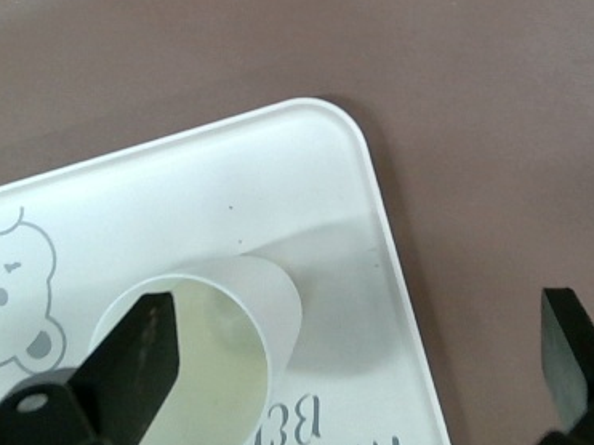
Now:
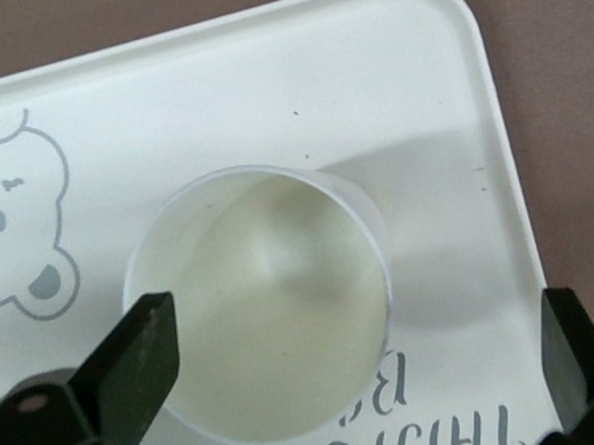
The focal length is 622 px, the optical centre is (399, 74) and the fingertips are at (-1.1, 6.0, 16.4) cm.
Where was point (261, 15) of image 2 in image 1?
[199, 134]
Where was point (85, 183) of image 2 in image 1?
[69, 265]
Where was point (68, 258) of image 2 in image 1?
[56, 325]
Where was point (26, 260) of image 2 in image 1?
[24, 327]
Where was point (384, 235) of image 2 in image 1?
[295, 305]
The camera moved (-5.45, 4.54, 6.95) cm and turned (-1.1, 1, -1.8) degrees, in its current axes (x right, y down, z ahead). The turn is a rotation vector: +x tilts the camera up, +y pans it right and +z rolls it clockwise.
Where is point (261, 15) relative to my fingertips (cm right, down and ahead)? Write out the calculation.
Match in image 1: (199, 134)
Lens distortion: small
With the camera's turn undone = (199, 134) rotated by (1.1, -1, 1.8) degrees = (186, 116)
Shift in y = 116 - 15 = 101 px
Pixels from centre = 116 - 74 = 42 px
Depth = (focal length * move down - pixels from centre * move ahead) / shift = (622 * 4.54 - 42 * 6.95) / 101 = (2823.88 - 291.9) / 101 = 2531.98 / 101 = 25.1 cm
Right of the camera = (x - centre x) * depth / focal length = (261 - 399) * 25.1 / 622 = -5.6 cm
Down from the camera = (y - centre y) * depth / focal length = (15 - 74) * 25.1 / 622 = -2.4 cm
From the fingertips = (right, down, depth) - fingertips = (-5.6, -2.4, 25.1) - (-1.1, 6.0, 16.4) = (-4.5, -8.4, 8.7) cm
Is that point where the fingertips would close? no
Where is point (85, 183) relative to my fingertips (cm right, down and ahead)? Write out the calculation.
Match in image 1: (69, 265)
Lens distortion: small
With the camera's turn undone = (69, 265) rotated by (1.1, -1, 1.8) degrees = (51, 243)
Shift in y = 243 - 183 = 60 px
Pixels from centre = 243 - 74 = 169 px
Depth = (focal length * move down - pixels from centre * move ahead) / shift = (622 * 4.54 - 169 * 6.95) / 60 = (2823.88 - 1174.55) / 60 = 1649.33 / 60 = 27.5 cm
Right of the camera = (x - centre x) * depth / focal length = (85 - 399) * 27.5 / 622 = -13.9 cm
Down from the camera = (y - centre y) * depth / focal length = (183 - 74) * 27.5 / 622 = 4.8 cm
From the fingertips = (right, down, depth) - fingertips = (-13.9, 4.8, 27.5) - (-1.1, 6.0, 16.4) = (-12.8, -1.2, 11.1) cm
Is that point where the fingertips would close? no
